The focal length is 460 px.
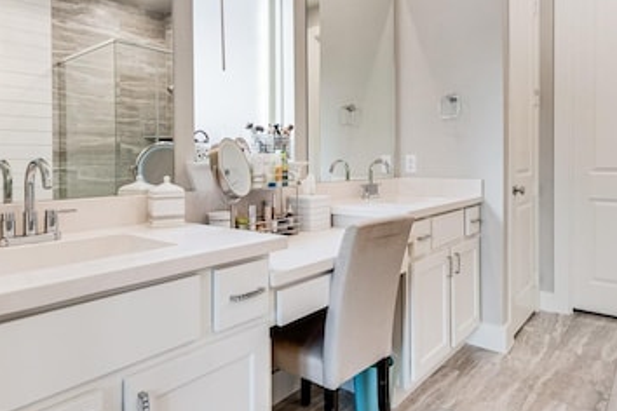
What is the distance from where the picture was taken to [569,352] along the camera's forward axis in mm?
2577

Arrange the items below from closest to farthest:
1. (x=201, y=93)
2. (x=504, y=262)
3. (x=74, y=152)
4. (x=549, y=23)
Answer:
(x=74, y=152) → (x=201, y=93) → (x=504, y=262) → (x=549, y=23)

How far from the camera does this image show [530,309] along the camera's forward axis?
3090 millimetres

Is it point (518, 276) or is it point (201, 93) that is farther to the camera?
point (518, 276)

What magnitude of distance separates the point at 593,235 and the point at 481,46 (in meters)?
1.56

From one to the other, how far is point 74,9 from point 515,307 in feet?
8.81

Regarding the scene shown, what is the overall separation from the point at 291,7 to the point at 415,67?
101 cm

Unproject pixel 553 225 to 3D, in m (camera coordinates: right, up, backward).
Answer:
(1.70, -0.12, -3.16)

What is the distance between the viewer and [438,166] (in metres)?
2.70

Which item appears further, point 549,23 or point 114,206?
point 549,23

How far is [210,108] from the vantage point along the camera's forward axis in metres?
1.72

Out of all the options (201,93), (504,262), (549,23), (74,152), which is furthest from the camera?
(549,23)

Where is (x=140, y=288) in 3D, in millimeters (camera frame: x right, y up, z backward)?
(-337, -160, -943)

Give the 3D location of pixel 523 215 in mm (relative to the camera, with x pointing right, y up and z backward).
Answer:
(1346, -44, -2839)

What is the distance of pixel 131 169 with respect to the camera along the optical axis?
4.95 feet

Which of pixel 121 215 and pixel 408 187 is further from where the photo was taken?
pixel 408 187

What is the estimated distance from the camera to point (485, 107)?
2451 mm

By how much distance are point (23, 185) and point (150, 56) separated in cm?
57

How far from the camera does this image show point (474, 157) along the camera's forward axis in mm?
2538

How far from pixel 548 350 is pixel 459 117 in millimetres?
1390

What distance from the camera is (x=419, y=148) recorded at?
277cm

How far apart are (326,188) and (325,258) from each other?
0.96 metres

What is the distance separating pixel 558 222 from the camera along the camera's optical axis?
313 centimetres
